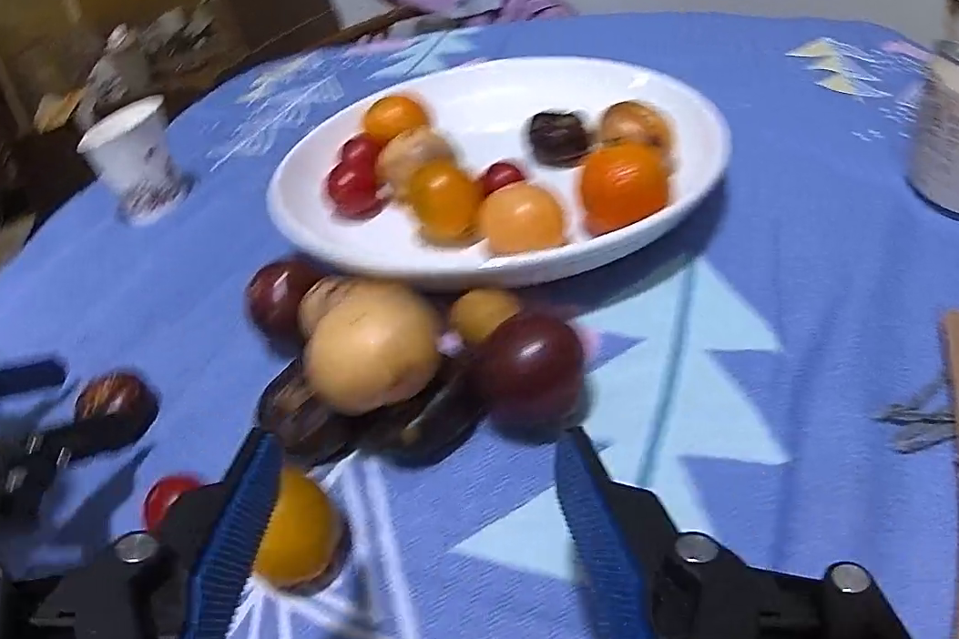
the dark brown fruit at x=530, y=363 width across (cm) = 4
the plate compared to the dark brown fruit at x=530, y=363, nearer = dark brown fruit
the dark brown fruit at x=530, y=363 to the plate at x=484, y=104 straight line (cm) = 27
